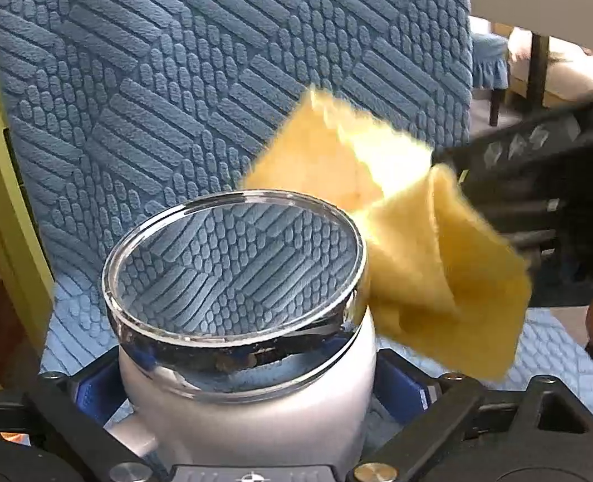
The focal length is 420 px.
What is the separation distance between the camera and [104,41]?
0.709 ft

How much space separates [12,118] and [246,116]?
0.517 feet

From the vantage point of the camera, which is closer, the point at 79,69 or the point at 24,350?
the point at 79,69

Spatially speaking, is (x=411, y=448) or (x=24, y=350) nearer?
(x=411, y=448)

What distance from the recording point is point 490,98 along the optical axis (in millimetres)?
1752

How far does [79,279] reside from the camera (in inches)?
10.69

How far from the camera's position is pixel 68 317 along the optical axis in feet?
0.843

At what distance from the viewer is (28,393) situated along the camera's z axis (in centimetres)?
7.9

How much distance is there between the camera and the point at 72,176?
24.8 centimetres

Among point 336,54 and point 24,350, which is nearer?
point 336,54

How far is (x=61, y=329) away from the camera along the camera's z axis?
0.249 m

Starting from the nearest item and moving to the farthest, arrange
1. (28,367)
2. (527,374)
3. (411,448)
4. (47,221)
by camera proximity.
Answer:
(411,448) → (527,374) → (47,221) → (28,367)

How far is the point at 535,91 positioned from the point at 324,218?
1546 millimetres

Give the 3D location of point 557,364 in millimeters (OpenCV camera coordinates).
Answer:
(162, 73, 211)

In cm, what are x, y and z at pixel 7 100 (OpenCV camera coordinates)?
(-18.5, -9.5, 21.2)

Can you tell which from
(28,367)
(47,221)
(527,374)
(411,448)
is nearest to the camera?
(411,448)

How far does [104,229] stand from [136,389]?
0.189 metres

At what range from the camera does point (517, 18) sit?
428mm

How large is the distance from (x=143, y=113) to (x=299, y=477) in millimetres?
234

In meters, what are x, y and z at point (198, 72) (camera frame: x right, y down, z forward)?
(-0.060, -0.107, 0.243)

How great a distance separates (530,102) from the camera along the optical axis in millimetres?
1319

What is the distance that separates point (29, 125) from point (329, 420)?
251 mm

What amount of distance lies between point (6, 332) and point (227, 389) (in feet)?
2.198
